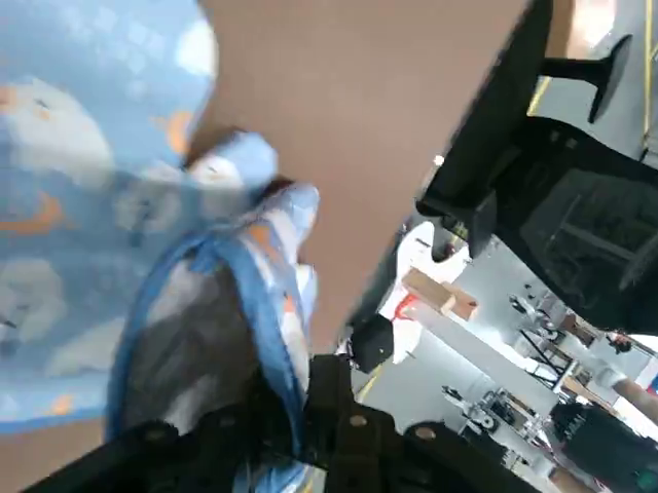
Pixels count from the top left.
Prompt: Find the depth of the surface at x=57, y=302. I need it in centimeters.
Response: 20.6 cm

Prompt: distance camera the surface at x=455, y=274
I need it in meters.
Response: 2.450 m

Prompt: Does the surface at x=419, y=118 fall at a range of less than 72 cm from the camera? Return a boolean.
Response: true

